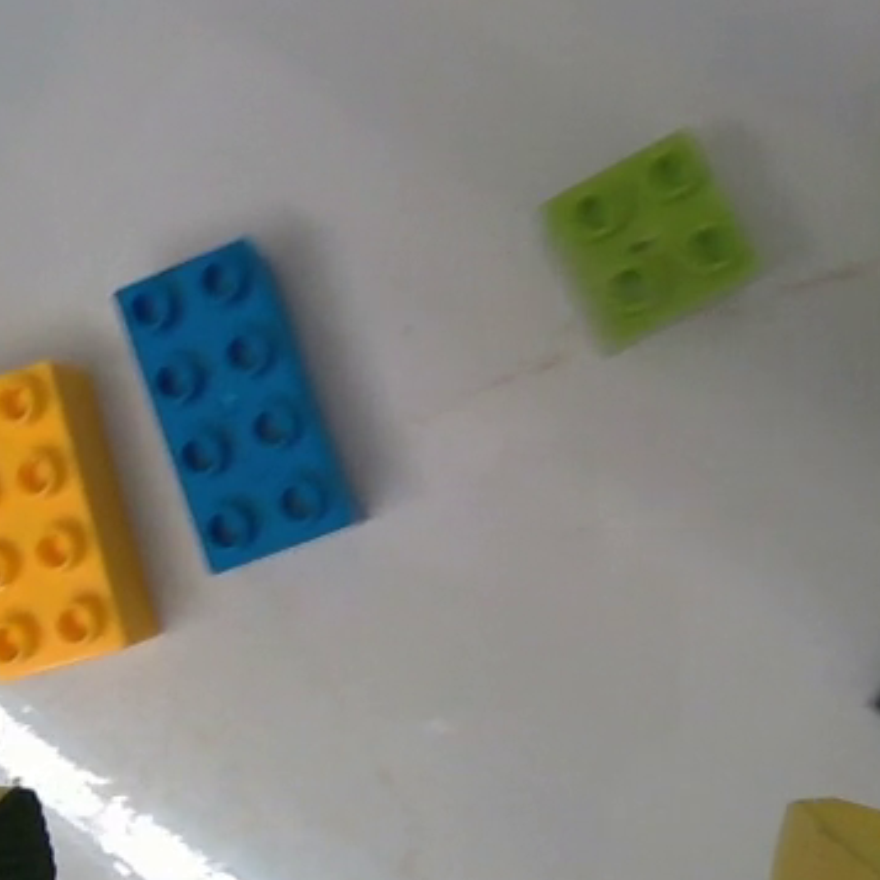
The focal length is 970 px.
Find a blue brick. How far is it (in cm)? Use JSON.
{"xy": [228, 378], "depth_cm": 20.1}
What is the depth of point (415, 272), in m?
0.213
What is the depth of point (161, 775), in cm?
22.2
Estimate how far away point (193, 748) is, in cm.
22.1
